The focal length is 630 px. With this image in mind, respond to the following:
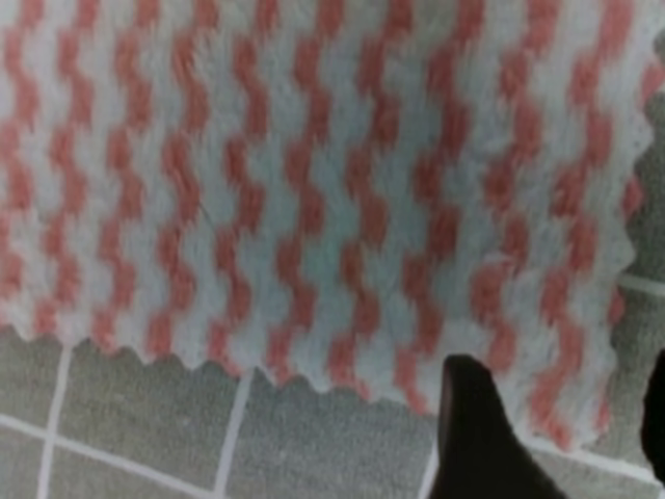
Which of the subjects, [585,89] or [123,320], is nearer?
[585,89]

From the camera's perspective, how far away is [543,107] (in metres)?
0.13

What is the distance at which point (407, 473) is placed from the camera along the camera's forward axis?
5.89 inches

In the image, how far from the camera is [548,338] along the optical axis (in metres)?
0.14

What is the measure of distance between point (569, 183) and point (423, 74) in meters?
0.04

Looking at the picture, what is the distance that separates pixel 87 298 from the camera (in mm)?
162

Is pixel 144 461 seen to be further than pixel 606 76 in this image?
Yes

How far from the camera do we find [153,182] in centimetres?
15.4

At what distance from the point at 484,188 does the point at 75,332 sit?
0.11m

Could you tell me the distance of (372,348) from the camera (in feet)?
0.48

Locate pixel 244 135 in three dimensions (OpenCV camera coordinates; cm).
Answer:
(-1.8, -3.1, 14.7)

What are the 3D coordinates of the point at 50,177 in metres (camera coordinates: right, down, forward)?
(-0.068, -0.023, 0.160)

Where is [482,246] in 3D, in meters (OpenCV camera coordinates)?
(0.035, -0.005, 0.139)

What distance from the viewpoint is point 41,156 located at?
0.16m

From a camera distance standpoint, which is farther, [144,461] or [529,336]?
[144,461]

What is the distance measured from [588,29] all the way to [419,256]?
2.25 inches

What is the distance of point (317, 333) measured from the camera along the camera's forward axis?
150 millimetres

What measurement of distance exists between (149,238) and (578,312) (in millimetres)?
101

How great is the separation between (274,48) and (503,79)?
0.05 metres

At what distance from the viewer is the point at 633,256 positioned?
0.435ft

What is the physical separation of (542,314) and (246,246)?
6.9 cm
